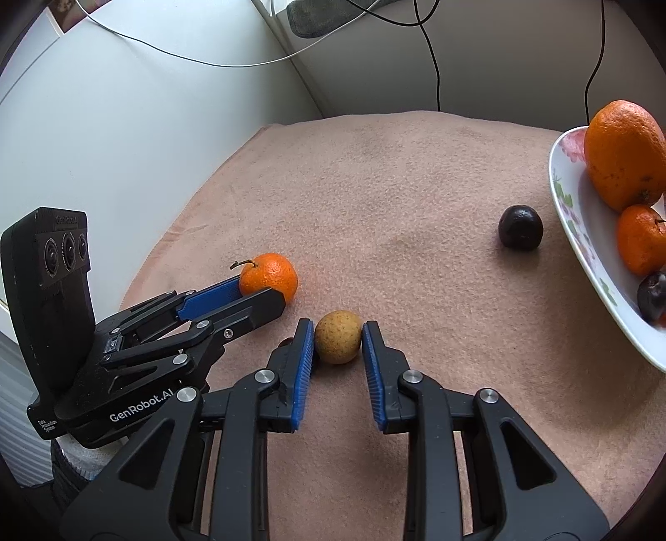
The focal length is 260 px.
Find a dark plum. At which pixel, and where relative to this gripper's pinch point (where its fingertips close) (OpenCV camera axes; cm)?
(520, 228), offset (9.7, -5.5, -2.1)

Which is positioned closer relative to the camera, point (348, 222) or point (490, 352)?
point (490, 352)

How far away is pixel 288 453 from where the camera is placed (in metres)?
0.108

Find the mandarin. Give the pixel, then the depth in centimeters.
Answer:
(269,280), 14.6 centimeters

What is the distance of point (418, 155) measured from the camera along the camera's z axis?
19.2cm

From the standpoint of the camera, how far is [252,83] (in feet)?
1.139

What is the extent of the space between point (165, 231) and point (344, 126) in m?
0.287

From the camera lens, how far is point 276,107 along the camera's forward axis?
0.401 m

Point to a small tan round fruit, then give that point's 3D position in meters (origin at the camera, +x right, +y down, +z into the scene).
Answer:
(337, 337), at (0.002, 0.036, 0.118)

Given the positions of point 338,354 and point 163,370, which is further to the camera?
point 338,354

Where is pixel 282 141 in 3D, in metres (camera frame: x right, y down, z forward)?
(-0.072, -0.167, 0.322)

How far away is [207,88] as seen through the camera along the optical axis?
291 mm

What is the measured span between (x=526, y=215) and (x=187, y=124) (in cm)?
40.8

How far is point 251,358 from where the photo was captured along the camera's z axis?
0.153m

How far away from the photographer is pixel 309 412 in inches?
4.69

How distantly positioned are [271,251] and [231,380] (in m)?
0.106

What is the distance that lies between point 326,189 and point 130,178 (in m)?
0.274

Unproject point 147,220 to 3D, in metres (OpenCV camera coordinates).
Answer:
(-0.264, -0.059, 0.288)

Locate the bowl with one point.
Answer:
(570,217)

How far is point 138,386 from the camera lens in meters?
0.066
